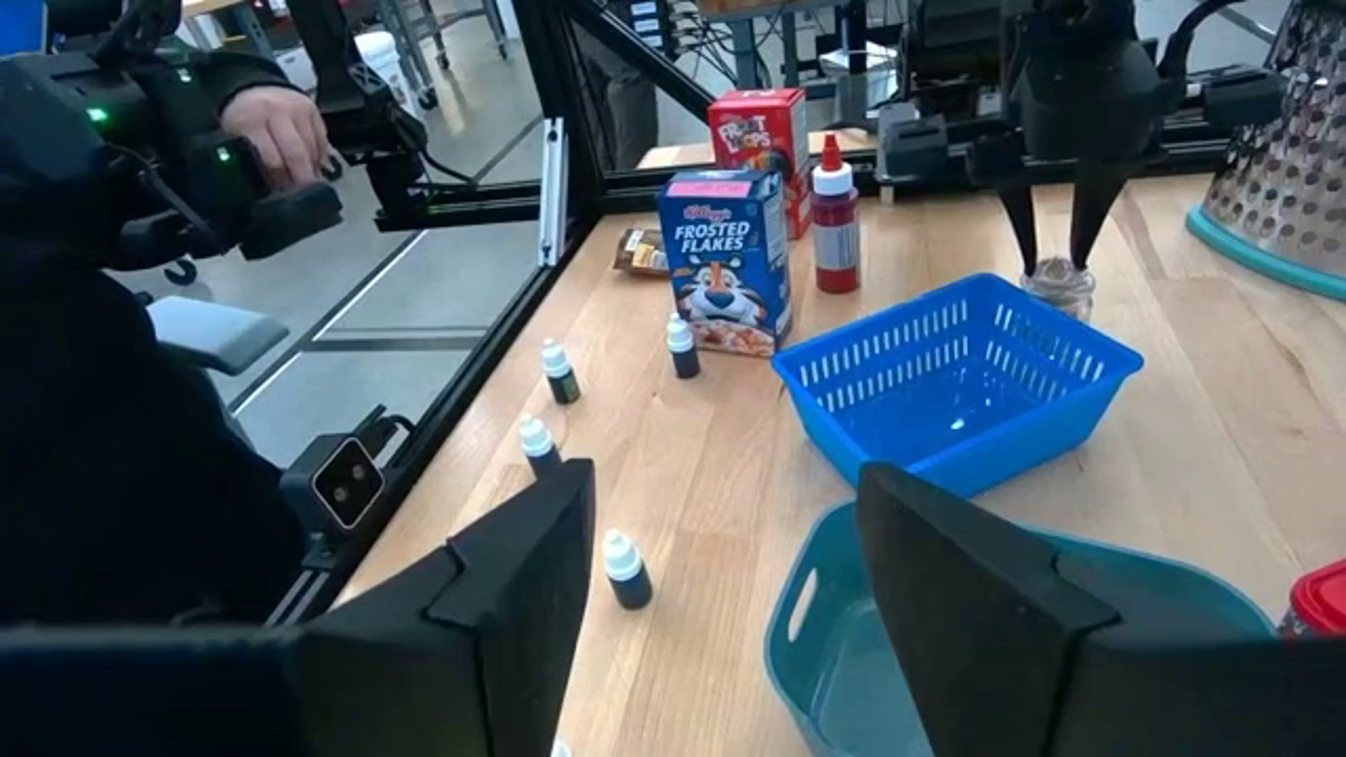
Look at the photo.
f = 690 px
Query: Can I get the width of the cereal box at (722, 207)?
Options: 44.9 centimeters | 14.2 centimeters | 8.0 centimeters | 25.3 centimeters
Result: 8.0 centimeters
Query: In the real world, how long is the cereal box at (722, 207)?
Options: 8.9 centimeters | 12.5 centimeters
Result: 12.5 centimeters
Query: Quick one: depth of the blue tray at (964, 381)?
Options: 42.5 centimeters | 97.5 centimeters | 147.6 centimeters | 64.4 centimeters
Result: 42.5 centimeters
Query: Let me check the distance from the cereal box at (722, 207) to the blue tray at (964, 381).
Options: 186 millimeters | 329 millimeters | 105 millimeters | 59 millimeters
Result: 186 millimeters
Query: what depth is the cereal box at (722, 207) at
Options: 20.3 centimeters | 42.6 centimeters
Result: 42.6 centimeters
